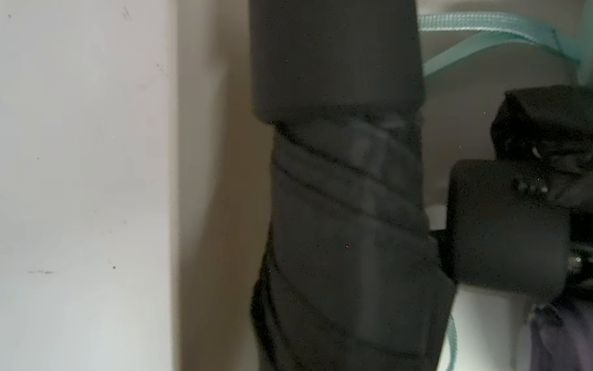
In this picture, how far from the camera is the spot at pixel (39, 270)? -> ~229 millimeters
distance from camera to the spot at pixel (21, 94)? -> ~215 millimeters
the depth at the spot at pixel (13, 187)? -> ~227 millimeters
What distance is the spot at pixel (73, 303) from the camera at? -> ~224 millimeters
Estimate the distance from the camera to the spot at pixel (67, 304). -> ~226 millimeters
depth check: the spot at pixel (139, 81) vs the spot at pixel (590, 296), which is farther -> The spot at pixel (139, 81)
What's the straight distance from the spot at pixel (39, 270) over to the spot at pixel (139, 81)? -> ~104 millimeters
